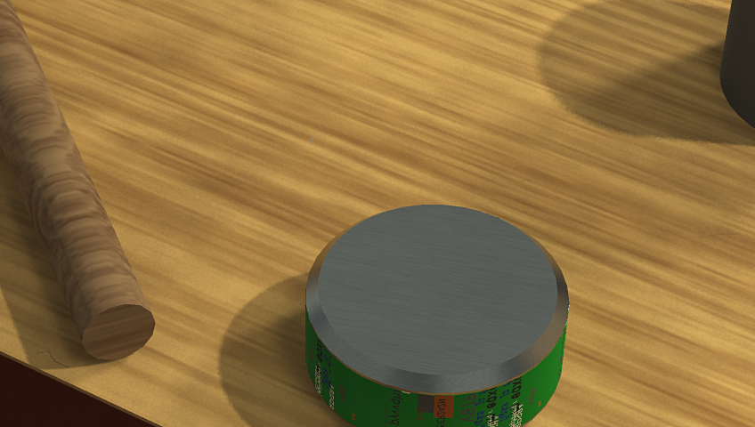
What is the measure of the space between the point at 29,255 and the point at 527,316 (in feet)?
0.59

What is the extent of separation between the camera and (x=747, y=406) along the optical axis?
705 mm

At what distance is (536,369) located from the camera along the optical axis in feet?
2.22

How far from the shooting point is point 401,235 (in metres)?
0.71

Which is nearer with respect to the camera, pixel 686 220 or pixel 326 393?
pixel 326 393

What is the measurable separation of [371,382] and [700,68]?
0.761ft

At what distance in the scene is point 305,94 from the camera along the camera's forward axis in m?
0.82

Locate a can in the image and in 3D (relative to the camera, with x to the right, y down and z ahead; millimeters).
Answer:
(435, 320), at (18, 34, 682)

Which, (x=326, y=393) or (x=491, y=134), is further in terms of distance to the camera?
(x=491, y=134)

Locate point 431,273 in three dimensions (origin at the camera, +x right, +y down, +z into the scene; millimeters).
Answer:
(17, 19, 698)

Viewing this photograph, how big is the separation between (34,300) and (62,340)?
22mm

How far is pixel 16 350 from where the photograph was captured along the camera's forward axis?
28.24 inches

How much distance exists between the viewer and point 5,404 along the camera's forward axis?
1582mm

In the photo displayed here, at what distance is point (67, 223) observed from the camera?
0.73m

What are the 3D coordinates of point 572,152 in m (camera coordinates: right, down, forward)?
(0.072, -0.022, 0.795)

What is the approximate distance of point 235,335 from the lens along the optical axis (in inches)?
28.50

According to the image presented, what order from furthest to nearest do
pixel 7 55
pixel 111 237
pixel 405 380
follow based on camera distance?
pixel 7 55, pixel 111 237, pixel 405 380

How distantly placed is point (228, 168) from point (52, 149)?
2.65 inches
